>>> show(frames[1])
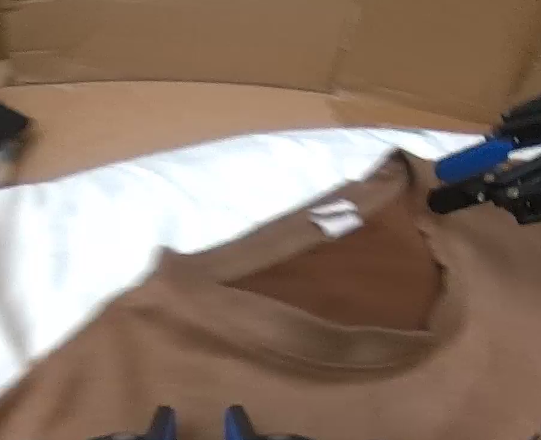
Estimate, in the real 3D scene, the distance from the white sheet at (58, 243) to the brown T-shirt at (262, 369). about 12.2 centimetres
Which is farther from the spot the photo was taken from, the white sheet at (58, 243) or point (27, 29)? point (27, 29)
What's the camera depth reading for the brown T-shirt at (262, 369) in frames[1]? about 19.2 centimetres
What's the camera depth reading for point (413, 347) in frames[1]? about 21.6 centimetres
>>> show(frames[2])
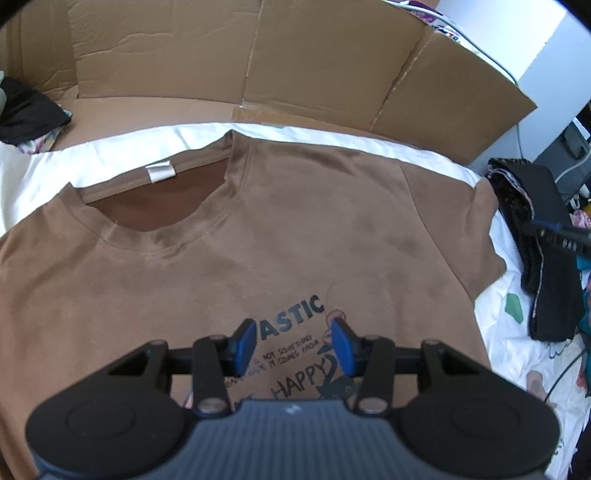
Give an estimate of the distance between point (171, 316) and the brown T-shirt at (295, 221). about 13.2 centimetres
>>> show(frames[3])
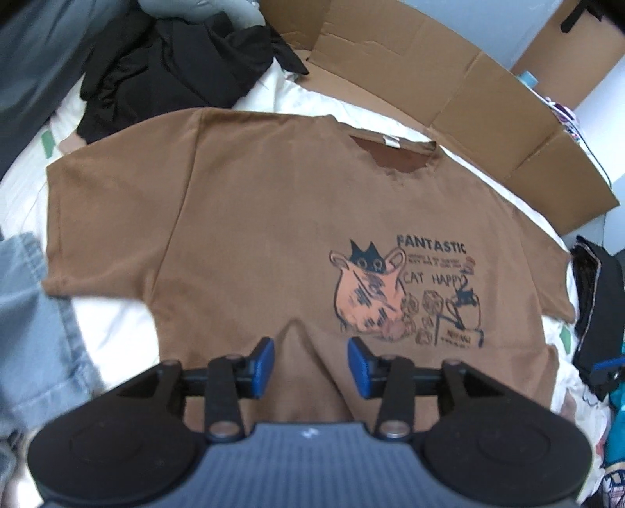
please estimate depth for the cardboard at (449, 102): about 43.8 centimetres
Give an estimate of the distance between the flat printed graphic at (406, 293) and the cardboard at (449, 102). about 41.6 centimetres
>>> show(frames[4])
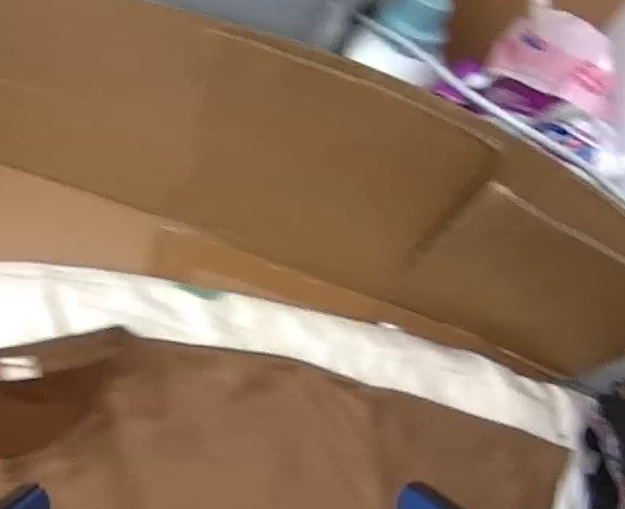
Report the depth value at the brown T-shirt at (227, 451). about 40.6 centimetres
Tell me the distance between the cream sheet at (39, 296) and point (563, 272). about 41.6 centimetres
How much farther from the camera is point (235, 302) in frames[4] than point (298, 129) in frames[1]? 11.2 centimetres
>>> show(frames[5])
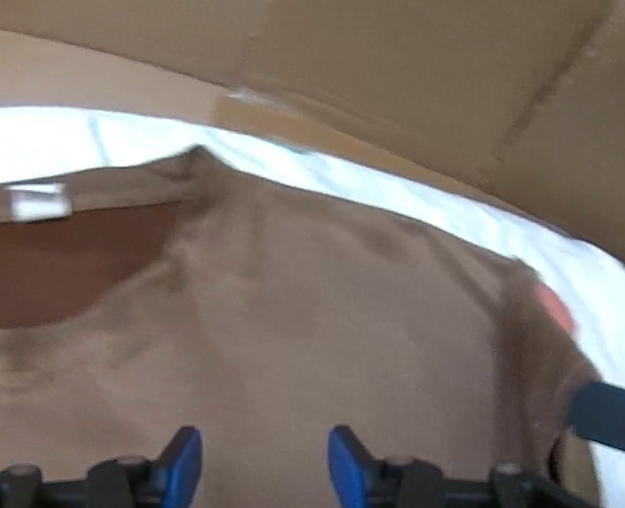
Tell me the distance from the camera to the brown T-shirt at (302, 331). about 24.1 centimetres
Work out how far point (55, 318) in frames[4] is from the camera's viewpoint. about 41.7 centimetres
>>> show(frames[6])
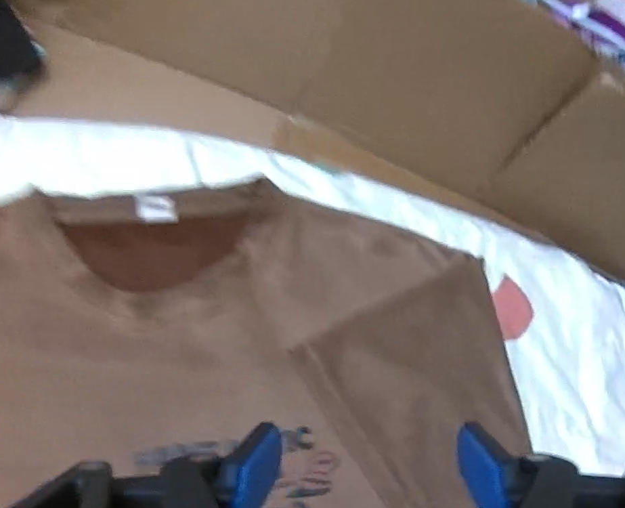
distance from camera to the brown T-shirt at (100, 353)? about 29.2 centimetres
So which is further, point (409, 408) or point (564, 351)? point (564, 351)
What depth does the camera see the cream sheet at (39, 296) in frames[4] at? about 42.4 centimetres
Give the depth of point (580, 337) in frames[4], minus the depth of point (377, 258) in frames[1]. 23.9 centimetres
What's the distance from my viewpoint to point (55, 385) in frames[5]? about 18.1 centimetres
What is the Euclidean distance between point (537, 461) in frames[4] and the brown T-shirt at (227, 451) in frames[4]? about 28.1 centimetres
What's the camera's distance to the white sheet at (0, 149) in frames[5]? about 24.9 centimetres
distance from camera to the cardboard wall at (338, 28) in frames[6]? about 40.4 centimetres
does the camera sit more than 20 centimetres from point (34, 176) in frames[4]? yes
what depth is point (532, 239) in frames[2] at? about 29.7 centimetres
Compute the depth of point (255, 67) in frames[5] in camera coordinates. about 34.4 centimetres
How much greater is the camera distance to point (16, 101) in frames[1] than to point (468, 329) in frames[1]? about 10.6 centimetres
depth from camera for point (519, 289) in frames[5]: about 30.5 centimetres
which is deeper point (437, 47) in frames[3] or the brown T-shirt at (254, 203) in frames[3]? point (437, 47) in frames[3]
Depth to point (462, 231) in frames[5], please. about 32.8 centimetres
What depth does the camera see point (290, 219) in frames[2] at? about 24.7 centimetres
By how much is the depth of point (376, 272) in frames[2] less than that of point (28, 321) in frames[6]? 3.9 centimetres
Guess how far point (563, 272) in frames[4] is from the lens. about 42.3 centimetres
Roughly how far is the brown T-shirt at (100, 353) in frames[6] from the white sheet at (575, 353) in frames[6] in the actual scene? about 38.7 centimetres
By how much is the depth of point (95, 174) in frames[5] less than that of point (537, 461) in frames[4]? 23.2 centimetres
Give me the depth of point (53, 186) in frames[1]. about 24.7 centimetres
